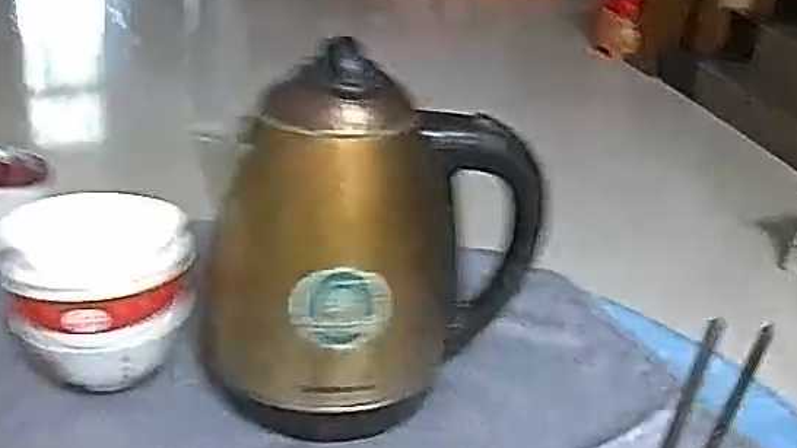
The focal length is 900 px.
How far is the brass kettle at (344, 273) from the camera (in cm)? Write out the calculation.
Physical span: about 22.2 cm
Endpoints: (258, 424), (437, 111)
Apparent span = sqrt((437 - 258)^2 + (424 - 111)^2) = 361 px
Depth = focal length * physical span / apparent span = 900 * 22.2 / 361 = 55.3 cm
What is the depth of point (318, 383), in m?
0.536
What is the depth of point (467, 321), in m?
0.610
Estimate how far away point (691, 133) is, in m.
2.734
